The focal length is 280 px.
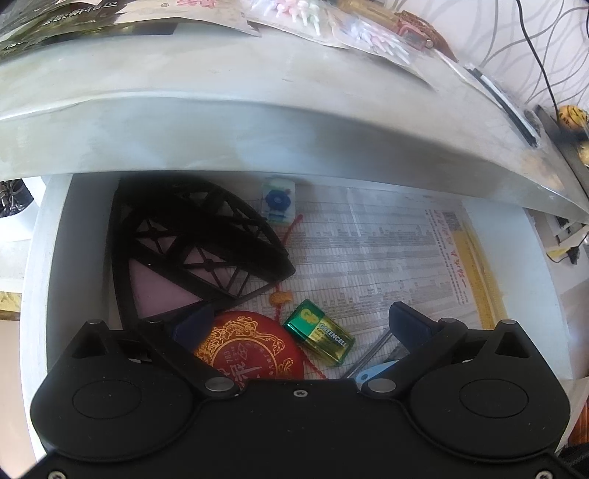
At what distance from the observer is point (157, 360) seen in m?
0.069

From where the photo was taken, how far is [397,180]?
11.9 centimetres

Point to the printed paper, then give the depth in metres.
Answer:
(387,251), 0.225 metres

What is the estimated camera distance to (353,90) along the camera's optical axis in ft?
0.296

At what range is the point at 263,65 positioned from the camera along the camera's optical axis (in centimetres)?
7.7

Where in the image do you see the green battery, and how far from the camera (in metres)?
(319,334), 0.159 metres

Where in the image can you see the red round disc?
(250,350)

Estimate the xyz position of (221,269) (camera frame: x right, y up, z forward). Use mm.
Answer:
(-47, -16, 162)

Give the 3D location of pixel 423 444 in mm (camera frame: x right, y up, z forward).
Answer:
(24, -40, 41)

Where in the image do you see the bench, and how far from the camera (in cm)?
(221, 122), 7.1 cm

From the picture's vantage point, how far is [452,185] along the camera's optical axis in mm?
134

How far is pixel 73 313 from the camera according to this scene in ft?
0.292

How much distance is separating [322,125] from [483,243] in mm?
299

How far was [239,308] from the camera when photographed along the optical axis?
0.518ft

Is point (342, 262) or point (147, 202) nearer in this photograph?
point (147, 202)

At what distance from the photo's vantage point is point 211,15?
7.5cm

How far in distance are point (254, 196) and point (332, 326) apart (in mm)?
102

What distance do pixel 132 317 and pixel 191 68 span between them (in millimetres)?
128

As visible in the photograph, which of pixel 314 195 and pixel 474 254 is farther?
pixel 474 254

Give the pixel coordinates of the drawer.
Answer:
(52, 258)

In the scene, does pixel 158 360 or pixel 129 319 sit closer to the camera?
pixel 158 360

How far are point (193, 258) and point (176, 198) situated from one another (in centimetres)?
4.2
